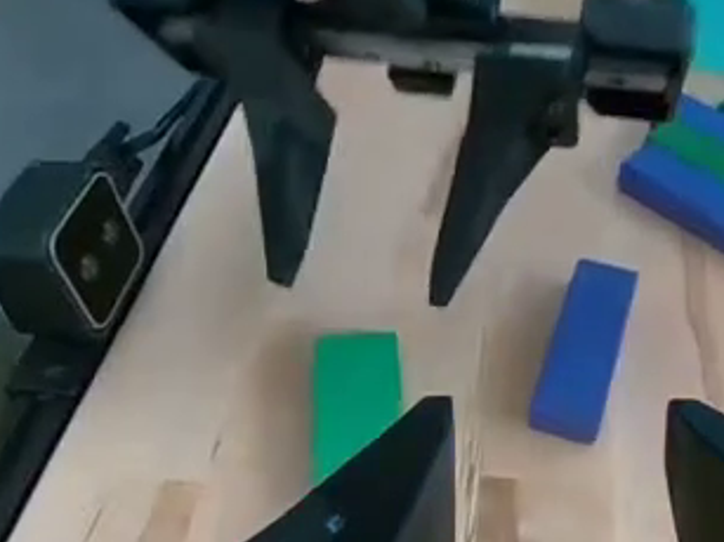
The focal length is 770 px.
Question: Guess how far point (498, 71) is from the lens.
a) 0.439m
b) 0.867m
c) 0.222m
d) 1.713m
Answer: c

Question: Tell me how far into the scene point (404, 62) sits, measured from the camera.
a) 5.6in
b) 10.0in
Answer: b

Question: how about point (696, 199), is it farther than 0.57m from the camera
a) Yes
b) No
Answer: b

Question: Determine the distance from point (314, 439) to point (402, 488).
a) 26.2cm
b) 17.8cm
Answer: b

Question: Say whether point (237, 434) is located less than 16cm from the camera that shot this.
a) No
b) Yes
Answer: a

